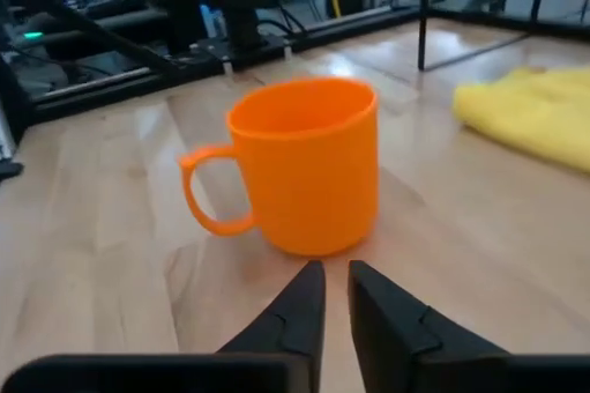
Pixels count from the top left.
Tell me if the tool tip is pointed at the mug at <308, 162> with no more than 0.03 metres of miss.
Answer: Yes
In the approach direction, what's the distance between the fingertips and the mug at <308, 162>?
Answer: 9.0 centimetres
